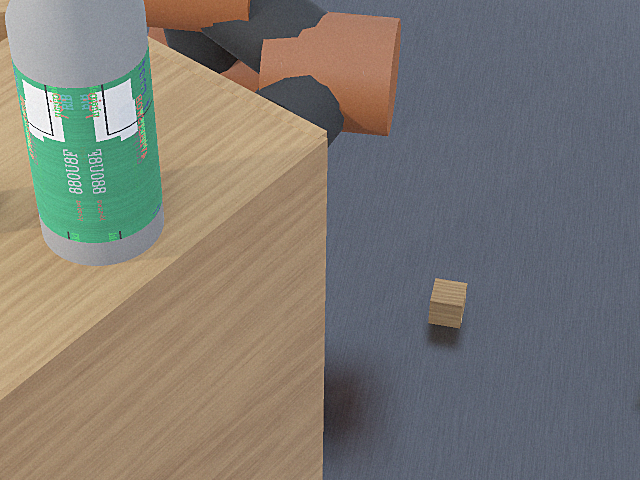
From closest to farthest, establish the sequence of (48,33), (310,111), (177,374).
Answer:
(48,33)
(177,374)
(310,111)

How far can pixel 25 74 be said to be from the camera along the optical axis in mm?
610

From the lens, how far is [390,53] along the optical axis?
47.48 inches

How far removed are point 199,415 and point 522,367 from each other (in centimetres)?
60.3

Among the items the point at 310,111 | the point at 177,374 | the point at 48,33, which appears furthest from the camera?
the point at 310,111

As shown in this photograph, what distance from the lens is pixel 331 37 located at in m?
1.214

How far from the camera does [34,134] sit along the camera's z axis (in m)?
0.633

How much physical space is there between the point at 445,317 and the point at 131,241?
70.8cm

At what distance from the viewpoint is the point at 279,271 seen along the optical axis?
76.9 centimetres

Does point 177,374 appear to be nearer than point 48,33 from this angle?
No

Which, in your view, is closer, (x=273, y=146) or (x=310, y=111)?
(x=273, y=146)

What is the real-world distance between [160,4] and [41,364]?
2.066 ft

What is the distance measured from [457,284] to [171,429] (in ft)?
2.087

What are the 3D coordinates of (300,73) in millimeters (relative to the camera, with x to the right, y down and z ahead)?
(-16, -138, 1212)

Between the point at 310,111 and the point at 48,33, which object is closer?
the point at 48,33

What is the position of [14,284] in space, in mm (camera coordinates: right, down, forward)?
(-140, 20, 669)

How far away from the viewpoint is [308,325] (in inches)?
32.54

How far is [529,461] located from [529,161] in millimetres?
390

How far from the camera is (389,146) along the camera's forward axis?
1.538m

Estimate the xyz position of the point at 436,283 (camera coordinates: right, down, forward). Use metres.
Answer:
(0.108, 0.040, 1.354)

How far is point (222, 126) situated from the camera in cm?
75.1

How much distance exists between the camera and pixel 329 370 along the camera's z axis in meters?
1.317

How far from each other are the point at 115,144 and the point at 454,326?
0.764 meters
